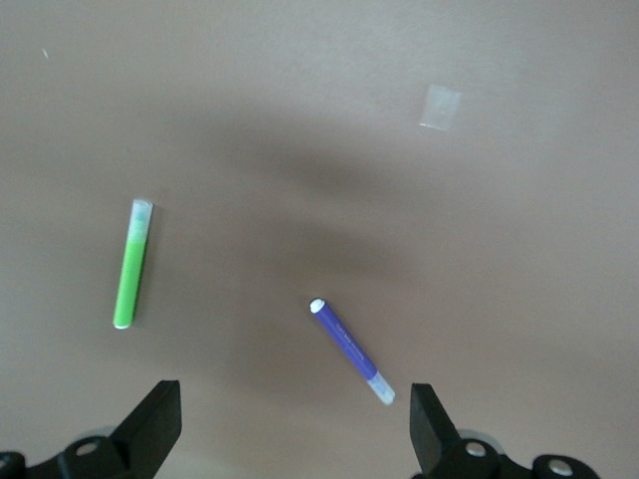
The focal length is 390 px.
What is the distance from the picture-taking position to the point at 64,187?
13.28 inches

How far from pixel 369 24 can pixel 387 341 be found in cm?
27.0

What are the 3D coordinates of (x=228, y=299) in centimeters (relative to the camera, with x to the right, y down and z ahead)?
(-8.6, 5.7, 36.6)

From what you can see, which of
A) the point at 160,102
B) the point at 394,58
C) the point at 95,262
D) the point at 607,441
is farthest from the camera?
the point at 607,441

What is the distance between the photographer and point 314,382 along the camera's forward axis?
393 mm

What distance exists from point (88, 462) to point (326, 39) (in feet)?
0.932

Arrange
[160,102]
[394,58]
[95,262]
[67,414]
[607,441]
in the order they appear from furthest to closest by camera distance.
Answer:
1. [67,414]
2. [607,441]
3. [95,262]
4. [160,102]
5. [394,58]

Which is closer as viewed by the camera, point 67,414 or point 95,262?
point 95,262

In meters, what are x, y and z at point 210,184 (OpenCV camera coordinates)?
(-0.092, -0.046, 0.329)

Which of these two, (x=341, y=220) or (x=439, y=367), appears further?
(x=439, y=367)

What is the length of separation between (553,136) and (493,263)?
0.112 m

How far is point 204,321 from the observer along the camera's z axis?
37.6 centimetres

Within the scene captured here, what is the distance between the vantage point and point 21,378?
415 millimetres

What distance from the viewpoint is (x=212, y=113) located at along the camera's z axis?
30.9 centimetres

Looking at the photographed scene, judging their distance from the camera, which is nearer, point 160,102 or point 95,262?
point 160,102

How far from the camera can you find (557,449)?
404 millimetres

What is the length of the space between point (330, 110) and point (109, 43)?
6.90 inches

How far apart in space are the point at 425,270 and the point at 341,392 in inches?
6.13

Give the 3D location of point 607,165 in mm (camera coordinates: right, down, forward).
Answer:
(227, -58, 303)

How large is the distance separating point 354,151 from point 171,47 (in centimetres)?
15.9

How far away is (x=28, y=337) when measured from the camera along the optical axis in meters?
0.396

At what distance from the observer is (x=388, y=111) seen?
30.0cm

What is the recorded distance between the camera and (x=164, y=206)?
1.109 ft
